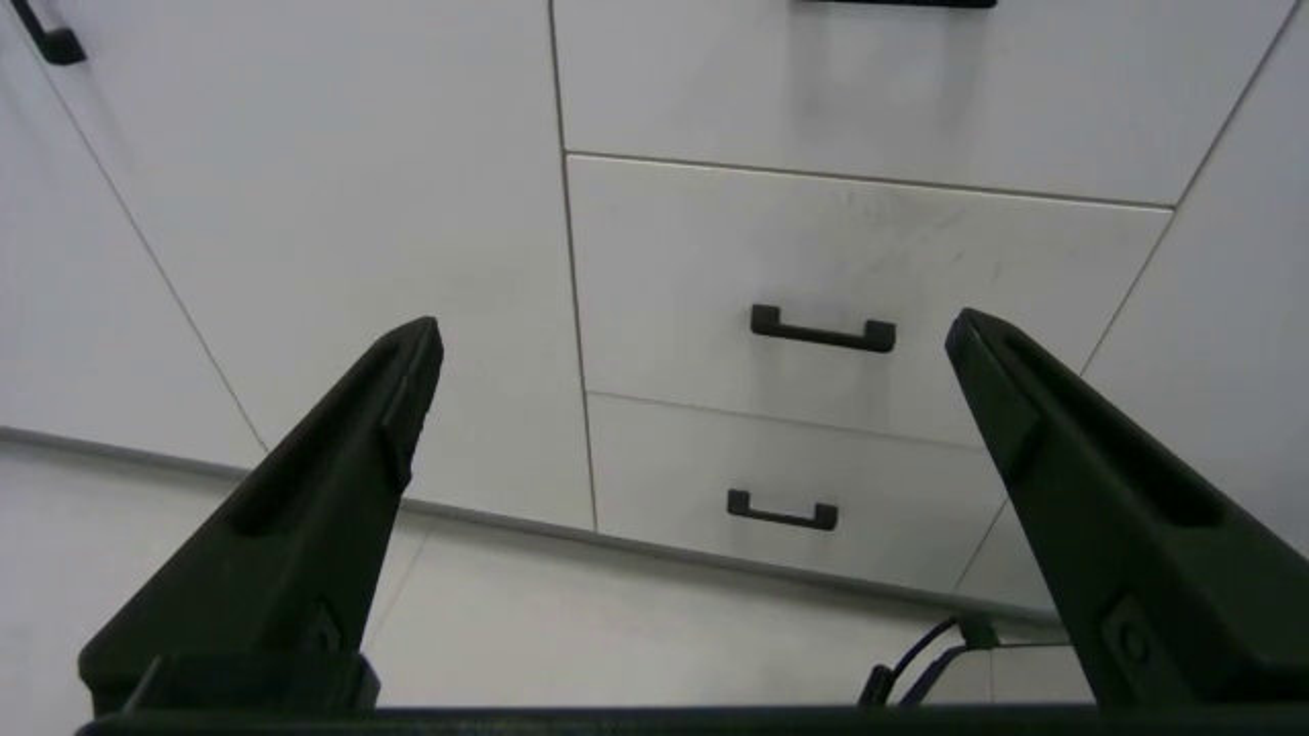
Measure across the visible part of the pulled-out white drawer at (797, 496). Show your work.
Real size ≈ 34.5 cm
Edge pixels: (594, 466), (986, 525)
Size in the image = √((986 − 594)² + (525 − 466)²) = 396 px
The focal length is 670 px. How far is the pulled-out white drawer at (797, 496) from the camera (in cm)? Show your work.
Distance = focal length × real size ÷ size in the image = 670 × 34.5 ÷ 396 = 58.4 cm
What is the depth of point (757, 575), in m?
0.750
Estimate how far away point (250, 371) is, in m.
0.621
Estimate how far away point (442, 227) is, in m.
0.476
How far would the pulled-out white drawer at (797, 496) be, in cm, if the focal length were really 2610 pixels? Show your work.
Distance = focal length × real size ÷ size in the image = 2610 × 34.5 ÷ 396 = 227.4 cm
